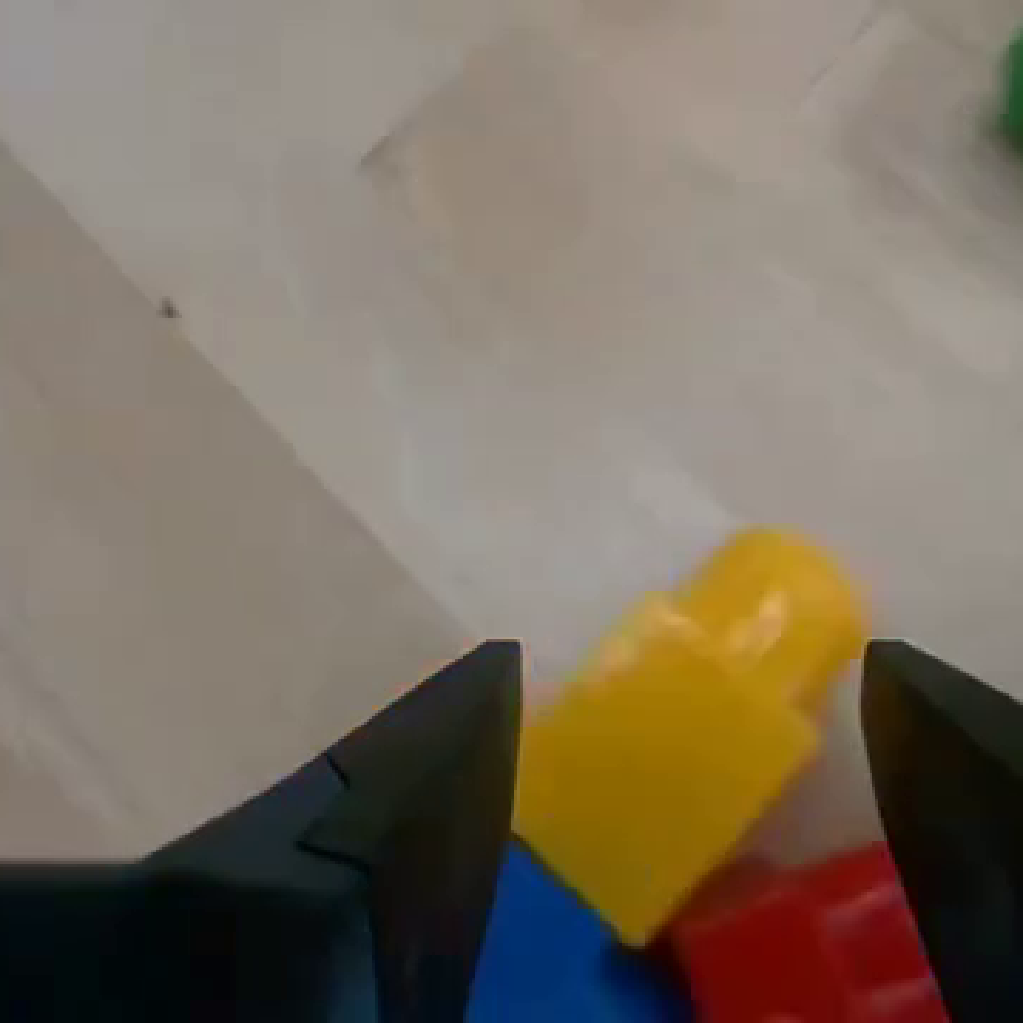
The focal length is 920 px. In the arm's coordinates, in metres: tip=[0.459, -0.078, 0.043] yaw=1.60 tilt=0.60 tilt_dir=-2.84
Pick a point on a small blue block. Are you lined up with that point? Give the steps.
Small blue block: pixel (558, 976)
Spot straight below the gripper: (705, 677)
Gap right in the picture ~ -0.020 m
Gap up in the picture ~ -0.038 m
Picture right, in the arm's axes = (cos(yaw), sin(yaw)) = (cos(1.60), sin(1.60)) = (-0.029, 1.000)
Picture up, in the arm's axes = (-sin(yaw), cos(yaw)) = (-1.000, -0.029)
Move = gap right * picture right + gap up * picture up = -0.020 * (-0.029, 1.000) + (-0.038) * (-1.000, -0.029) = (0.039, -0.019) m
Target = tip + move = (0.459, -0.078) + (0.039, -0.019) = (0.498, -0.097) m
Length of the move = sqrt(0.039**2 + (-0.019)**2) = 0.043 m
Lined up (within 0.02 m)? 0.043 >= 0.02, so no
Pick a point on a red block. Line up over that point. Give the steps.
Red block: pixel (799, 947)
Spot straight below the gripper: (705, 677)
Gap right in the picture ~ 0.011 m
Gap up in the picture ~ -0.034 m
Picture right, in the arm's axes = (cos(yaw), sin(yaw)) = (cos(1.60), sin(1.60)) = (-0.029, 1.000)
Picture up, in the arm's axes = (-sin(yaw), cos(yaw)) = (-1.000, -0.029)
Move = gap right * picture right + gap up * picture up = 0.011 * (-0.029, 1.000) + (-0.034) * (-1.000, -0.029) = (0.034, 0.012) m
Target = tip + move = (0.459, -0.078) + (0.034, 0.012) = (0.493, -0.066) m
Length of the move = sqrt(0.034**2 + 0.012**2) = 0.036 m
Lined up already (within 0.02 m)? 0.036 >= 0.02, so no
